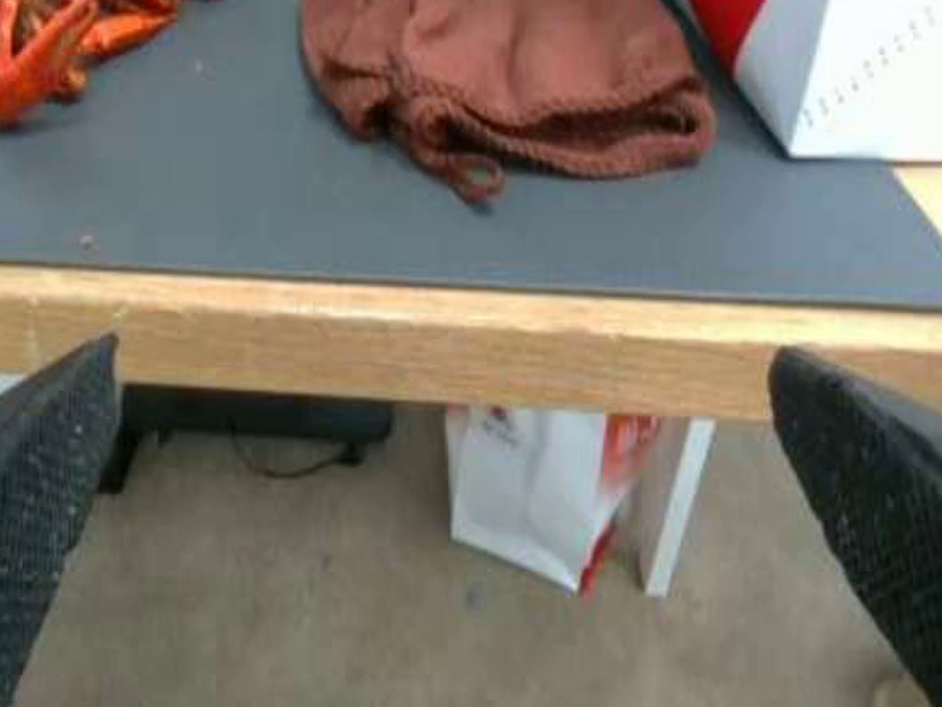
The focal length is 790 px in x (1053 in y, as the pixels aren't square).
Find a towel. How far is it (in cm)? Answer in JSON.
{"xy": [500, 54], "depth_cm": 30.5}
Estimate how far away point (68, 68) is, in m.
0.299
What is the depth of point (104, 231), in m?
0.238
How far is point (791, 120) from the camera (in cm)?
27.0
